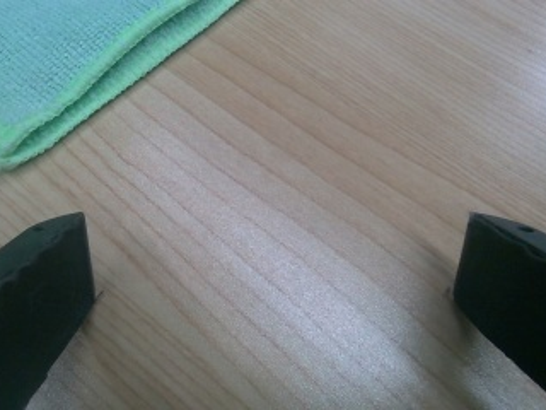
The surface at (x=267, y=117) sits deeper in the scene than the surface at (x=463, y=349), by 2.7 centimetres.
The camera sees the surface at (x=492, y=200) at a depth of 11.4 centimetres.
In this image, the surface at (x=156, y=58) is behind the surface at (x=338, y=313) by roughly 3.4 centimetres.
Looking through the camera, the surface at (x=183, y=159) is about 11.2 centimetres away.
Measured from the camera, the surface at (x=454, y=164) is 11.9 centimetres away.
